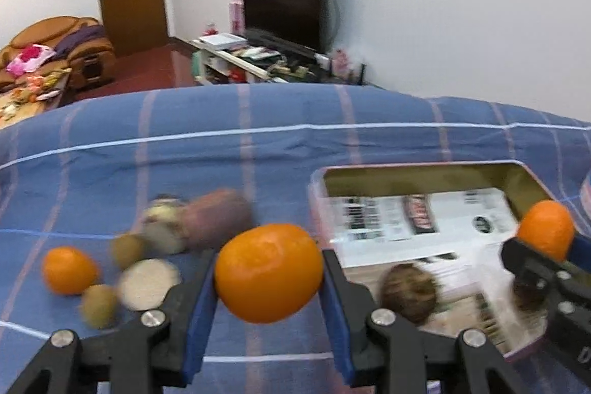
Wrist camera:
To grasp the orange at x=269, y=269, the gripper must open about 3.7 centimeters.
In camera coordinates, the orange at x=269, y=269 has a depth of 9.5 centimeters.
